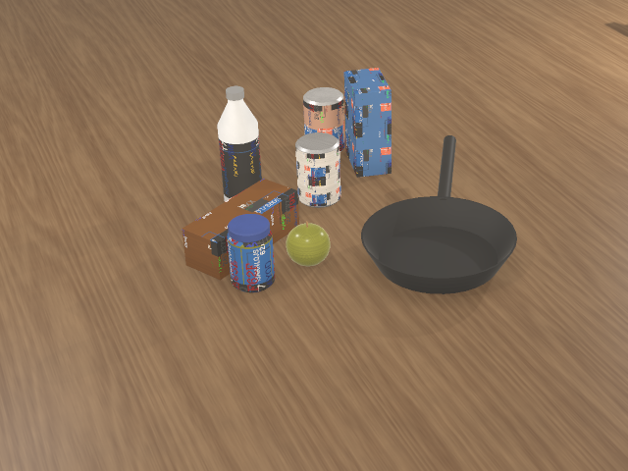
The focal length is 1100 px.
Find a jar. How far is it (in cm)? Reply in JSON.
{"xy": [250, 253], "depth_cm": 162.1}
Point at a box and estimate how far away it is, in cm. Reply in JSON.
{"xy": [368, 122], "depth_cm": 190.7}
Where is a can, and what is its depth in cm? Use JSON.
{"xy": [318, 170], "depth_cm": 183.2}
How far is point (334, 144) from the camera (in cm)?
183.2
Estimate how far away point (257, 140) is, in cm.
184.2
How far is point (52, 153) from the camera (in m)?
2.09
